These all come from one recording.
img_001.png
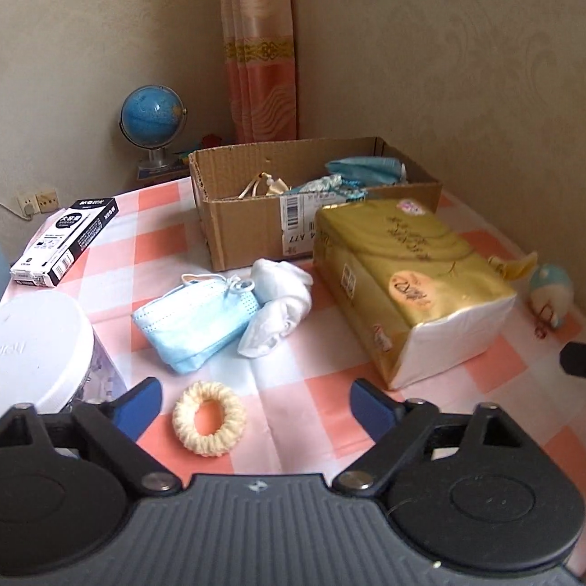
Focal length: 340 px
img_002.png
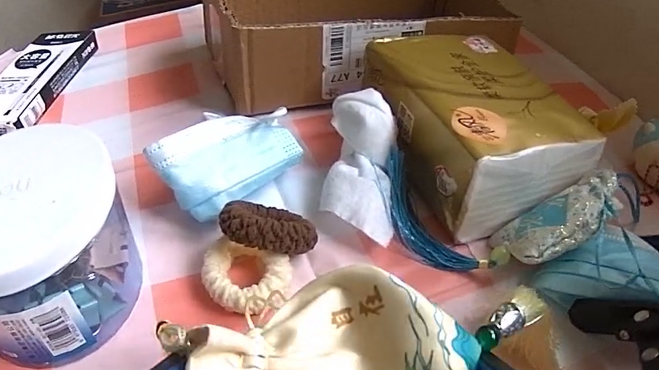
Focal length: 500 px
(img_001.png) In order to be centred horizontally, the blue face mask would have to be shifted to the right.
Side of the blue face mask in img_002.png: left.
